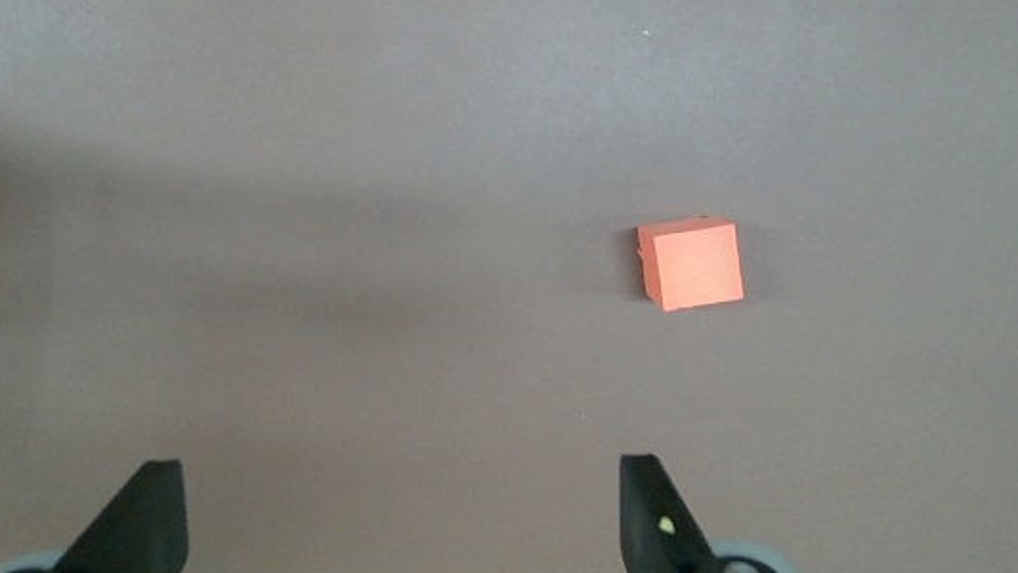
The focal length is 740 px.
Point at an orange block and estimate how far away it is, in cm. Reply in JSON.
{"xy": [692, 266], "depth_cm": 55.7}
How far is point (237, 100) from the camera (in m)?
0.617
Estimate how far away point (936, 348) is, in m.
0.613
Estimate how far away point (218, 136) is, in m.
0.622
